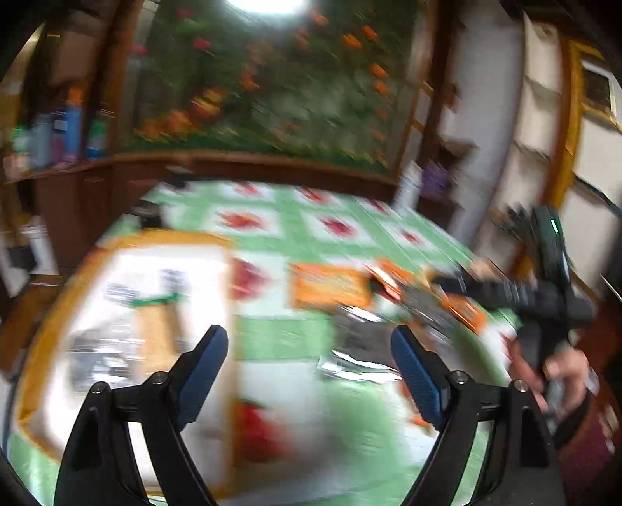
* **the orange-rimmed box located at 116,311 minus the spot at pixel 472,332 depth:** -9.9 centimeters
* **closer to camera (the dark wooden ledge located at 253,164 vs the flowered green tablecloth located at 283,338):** the flowered green tablecloth
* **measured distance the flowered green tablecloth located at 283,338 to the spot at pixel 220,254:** 14.9 centimeters
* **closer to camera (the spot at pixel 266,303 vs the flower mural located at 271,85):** the spot at pixel 266,303
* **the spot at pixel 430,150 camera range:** 141.5 centimeters
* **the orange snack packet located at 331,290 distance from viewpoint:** 29.5 centimeters
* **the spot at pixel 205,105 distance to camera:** 98.9 centimeters
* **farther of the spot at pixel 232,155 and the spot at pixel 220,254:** the spot at pixel 232,155
